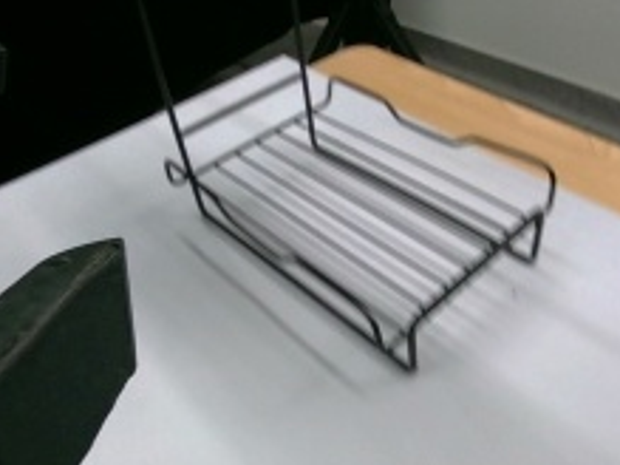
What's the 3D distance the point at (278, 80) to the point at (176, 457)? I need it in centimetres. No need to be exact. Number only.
37
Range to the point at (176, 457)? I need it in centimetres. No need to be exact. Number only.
30
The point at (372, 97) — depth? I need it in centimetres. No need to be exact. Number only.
53
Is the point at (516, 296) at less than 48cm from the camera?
Yes.
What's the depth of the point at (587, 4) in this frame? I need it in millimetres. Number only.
1375
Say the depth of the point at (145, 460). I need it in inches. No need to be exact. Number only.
12
